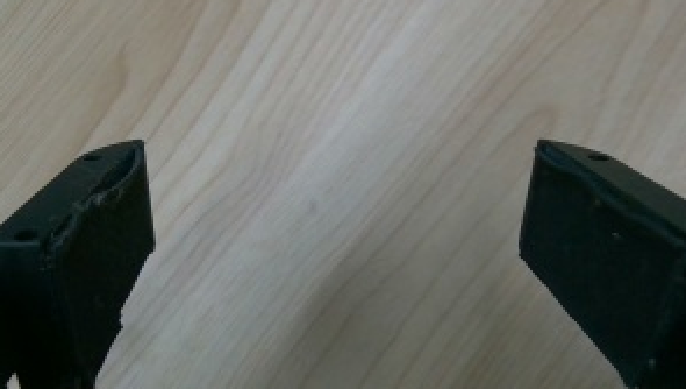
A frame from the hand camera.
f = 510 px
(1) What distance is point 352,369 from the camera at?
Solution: 0.126 meters.
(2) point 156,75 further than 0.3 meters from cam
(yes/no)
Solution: No.
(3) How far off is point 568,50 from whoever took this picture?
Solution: 0.139 meters.
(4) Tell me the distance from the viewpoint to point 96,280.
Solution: 0.075 meters.
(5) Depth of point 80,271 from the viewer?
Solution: 0.070 meters.
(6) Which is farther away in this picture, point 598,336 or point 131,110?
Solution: Point 131,110.
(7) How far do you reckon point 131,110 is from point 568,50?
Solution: 0.135 meters.
